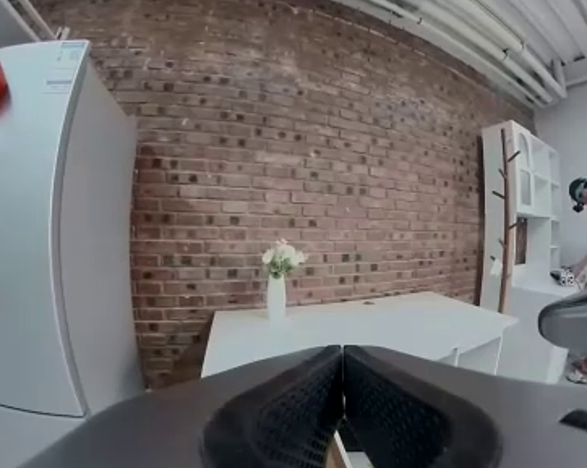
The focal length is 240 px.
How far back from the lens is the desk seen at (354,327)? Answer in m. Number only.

0.878

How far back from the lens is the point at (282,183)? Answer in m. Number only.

1.123

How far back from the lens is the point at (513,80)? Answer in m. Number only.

1.402

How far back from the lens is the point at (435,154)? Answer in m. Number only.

1.350

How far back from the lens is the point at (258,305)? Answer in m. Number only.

1.118

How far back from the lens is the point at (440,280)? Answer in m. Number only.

1.388

